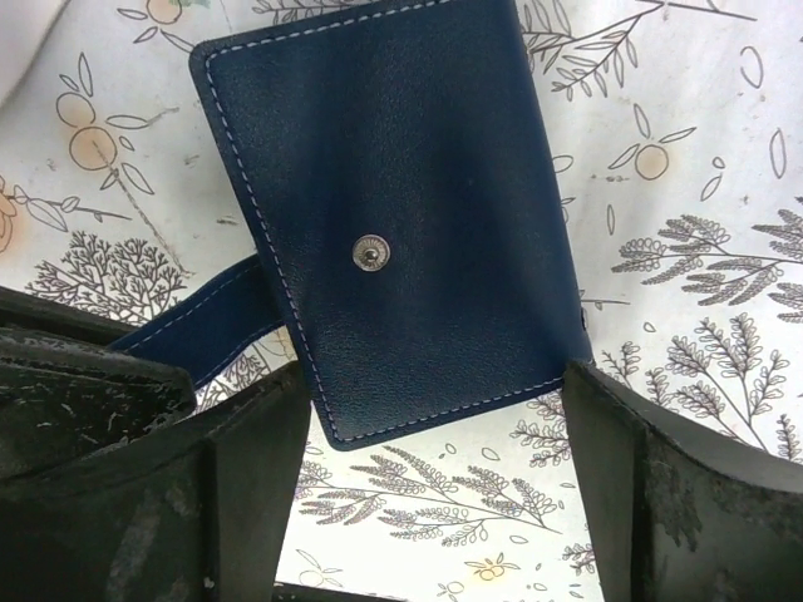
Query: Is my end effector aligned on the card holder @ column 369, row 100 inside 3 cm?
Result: no
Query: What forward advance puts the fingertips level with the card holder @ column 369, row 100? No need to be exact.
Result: about 3 cm
